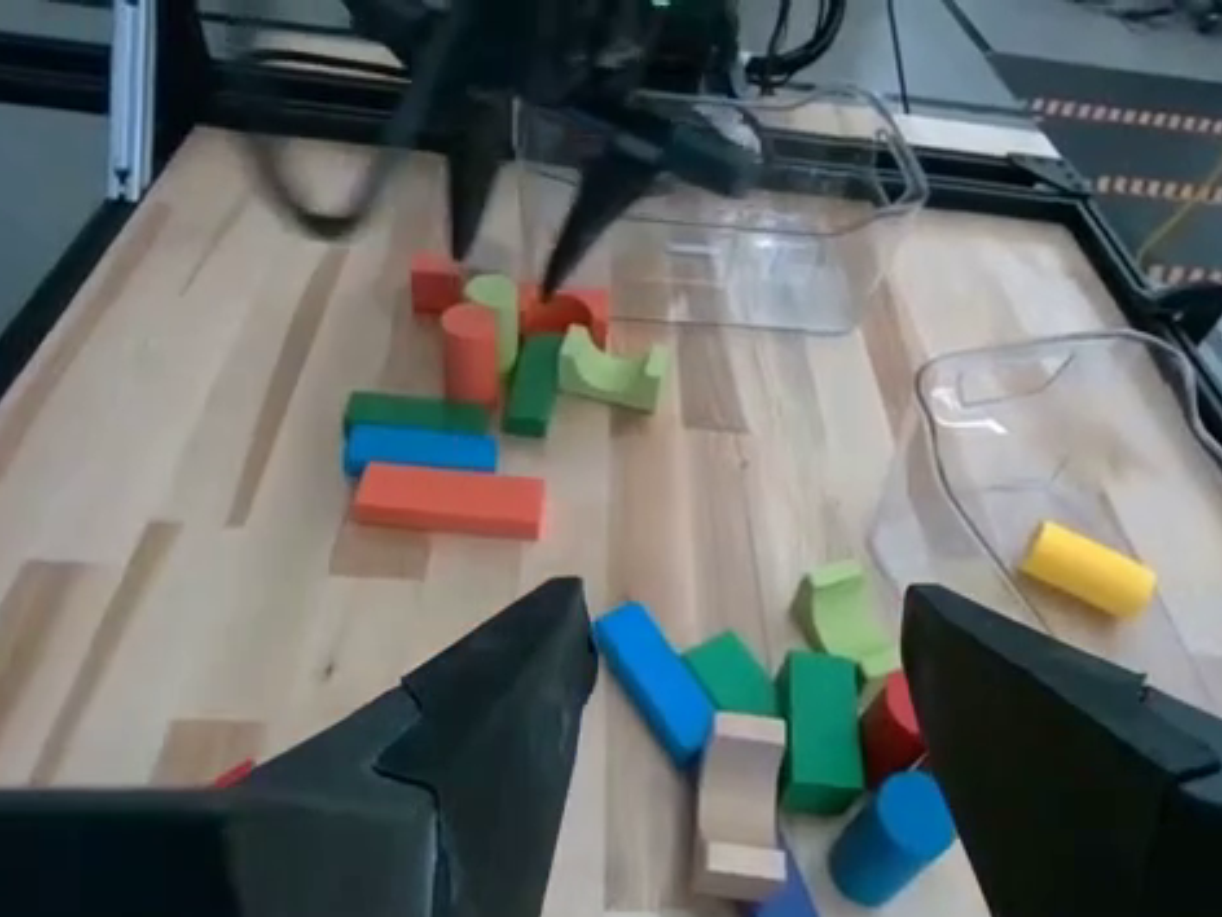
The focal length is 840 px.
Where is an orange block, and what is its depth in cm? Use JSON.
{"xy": [410, 496], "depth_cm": 41.5}
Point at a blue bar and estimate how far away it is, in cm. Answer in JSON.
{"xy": [381, 444], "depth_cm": 43.6}
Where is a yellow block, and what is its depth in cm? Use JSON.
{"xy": [1070, 560], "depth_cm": 43.3}
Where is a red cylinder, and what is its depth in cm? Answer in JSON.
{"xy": [894, 747], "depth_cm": 33.1}
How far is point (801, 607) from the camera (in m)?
0.41
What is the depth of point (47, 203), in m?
0.57
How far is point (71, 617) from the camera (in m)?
0.36
